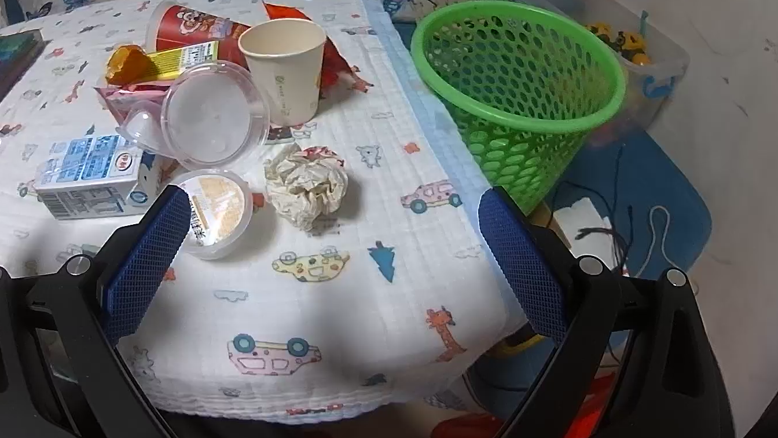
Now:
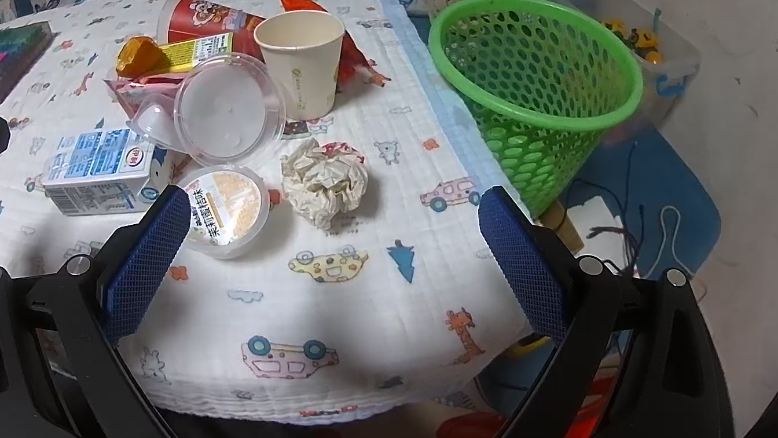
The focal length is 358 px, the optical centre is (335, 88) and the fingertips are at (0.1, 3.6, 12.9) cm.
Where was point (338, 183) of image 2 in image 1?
[319, 186]
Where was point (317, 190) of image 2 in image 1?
[298, 192]
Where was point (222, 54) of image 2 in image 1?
[208, 62]
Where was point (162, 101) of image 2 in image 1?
[150, 107]
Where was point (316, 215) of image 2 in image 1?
[297, 217]
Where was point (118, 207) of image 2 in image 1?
[109, 210]
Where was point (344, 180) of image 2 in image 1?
[324, 183]
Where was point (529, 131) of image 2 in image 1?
[511, 134]
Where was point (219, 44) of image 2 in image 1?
[205, 52]
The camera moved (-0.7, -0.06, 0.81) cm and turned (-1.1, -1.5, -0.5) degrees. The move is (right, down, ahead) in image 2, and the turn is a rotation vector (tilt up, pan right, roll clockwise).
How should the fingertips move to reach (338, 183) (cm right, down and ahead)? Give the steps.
Same point in image 1: (319, 186)
Lens distortion: too large to triangulate
Depth by eye ~ 21.8 cm
Right of the camera ~ 0.2 cm
Down from the camera ~ 6.0 cm
From the fingertips = (right, down, depth) - fingertips = (0.2, 6.0, 21.8) - (0.1, 3.6, 12.9) = (0.1, 2.4, 8.9) cm
Between the fingers? no
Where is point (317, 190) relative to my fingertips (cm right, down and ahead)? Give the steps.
Same point in image 1: (298, 192)
Lens distortion: small
With the camera's turn undone = (298, 192) rotated by (1.1, 1.5, 0.5) degrees = (307, 184)
Shift in x = 307 - 317 = -10 px
Pixels from centre = 307 - 335 = -28 px
Depth = (focal length * move right - pixels from centre * move ahead) / shift = (358 * (-0.7) - (-28) * 0.81) / (-10) = (-250.6 - (-22.68)) / (-10) = -227.92 / (-10) = 22.8 cm
Right of the camera ~ -1.2 cm
Down from the camera ~ 6.7 cm
From the fingertips = (right, down, depth) - fingertips = (-1.2, 6.7, 22.8) - (0.1, 3.6, 12.9) = (-1.3, 3.1, 9.9) cm
Between the fingers? no
